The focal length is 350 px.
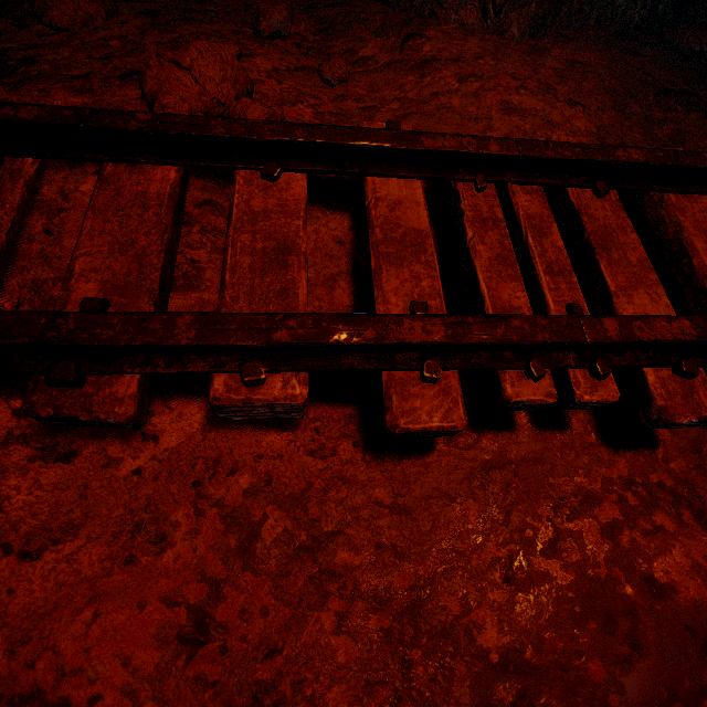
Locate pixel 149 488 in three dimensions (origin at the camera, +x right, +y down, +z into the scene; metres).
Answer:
(-0.53, 0.35, 0.92)

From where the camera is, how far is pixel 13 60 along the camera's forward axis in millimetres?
1365

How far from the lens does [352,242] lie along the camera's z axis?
1.36m

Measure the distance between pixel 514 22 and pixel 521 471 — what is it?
2.56 meters

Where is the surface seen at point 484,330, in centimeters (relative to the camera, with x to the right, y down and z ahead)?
(34, -6, 91)

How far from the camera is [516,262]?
1.13m

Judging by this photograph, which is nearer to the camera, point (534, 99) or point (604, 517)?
point (604, 517)

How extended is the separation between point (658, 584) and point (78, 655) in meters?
1.47

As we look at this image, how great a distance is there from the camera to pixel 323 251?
1304 millimetres

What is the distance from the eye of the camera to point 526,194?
1271 millimetres

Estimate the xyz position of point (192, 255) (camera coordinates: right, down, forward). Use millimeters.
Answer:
(-521, -317, 1146)

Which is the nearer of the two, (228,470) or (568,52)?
(228,470)

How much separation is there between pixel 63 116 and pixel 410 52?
1.74 metres

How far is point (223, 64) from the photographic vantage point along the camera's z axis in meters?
1.32

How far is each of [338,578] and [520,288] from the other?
0.98 m

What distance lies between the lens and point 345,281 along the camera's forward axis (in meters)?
1.29

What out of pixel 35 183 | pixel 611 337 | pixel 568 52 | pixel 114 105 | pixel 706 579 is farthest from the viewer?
pixel 568 52

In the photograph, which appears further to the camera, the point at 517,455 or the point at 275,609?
the point at 517,455

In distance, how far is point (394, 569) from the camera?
0.94 metres

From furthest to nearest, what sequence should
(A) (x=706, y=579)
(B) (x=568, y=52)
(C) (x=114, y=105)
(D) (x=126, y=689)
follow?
(B) (x=568, y=52) → (C) (x=114, y=105) → (A) (x=706, y=579) → (D) (x=126, y=689)

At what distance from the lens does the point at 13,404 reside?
0.92 meters

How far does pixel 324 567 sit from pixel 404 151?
1288 mm

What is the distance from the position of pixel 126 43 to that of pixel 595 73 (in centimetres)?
253
